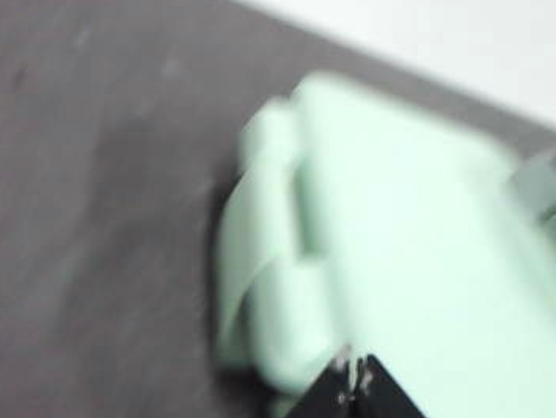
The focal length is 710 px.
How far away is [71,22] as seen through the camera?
0.55m

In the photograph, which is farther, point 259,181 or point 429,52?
point 429,52

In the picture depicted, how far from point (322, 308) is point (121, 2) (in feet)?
1.37

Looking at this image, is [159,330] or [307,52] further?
[307,52]

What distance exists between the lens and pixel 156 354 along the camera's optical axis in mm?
340

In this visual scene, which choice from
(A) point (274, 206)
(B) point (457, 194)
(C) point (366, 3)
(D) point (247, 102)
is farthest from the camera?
(C) point (366, 3)

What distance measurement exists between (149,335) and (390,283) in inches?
4.74

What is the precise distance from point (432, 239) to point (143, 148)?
0.21 m

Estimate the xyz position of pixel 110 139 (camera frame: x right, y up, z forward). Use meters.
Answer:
(-0.103, 0.043, 0.456)

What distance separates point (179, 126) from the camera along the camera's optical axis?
19.69 inches

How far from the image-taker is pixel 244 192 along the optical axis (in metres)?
0.36

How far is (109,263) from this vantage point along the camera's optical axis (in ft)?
1.22

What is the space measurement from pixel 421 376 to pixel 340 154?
0.14 m

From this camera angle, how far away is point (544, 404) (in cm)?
27.8

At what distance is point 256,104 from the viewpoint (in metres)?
0.57

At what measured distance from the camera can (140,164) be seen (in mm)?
448

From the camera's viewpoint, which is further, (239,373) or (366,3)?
(366,3)

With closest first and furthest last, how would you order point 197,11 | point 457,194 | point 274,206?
point 274,206 → point 457,194 → point 197,11

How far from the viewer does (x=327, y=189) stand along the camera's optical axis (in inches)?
13.52

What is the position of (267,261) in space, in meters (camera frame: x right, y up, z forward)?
(-0.004, -0.023, 0.308)

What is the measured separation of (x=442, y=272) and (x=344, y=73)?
0.41 metres

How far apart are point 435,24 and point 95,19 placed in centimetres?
37.2

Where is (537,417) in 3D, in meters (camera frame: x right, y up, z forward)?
(0.102, -0.082, 0.271)
